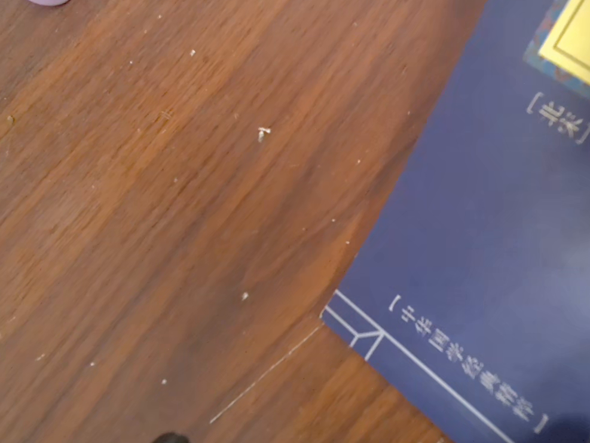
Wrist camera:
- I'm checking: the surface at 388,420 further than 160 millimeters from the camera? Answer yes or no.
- No
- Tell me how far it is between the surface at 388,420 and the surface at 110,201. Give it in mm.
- 129 millimeters
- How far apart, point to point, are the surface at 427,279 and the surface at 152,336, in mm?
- 99 millimeters
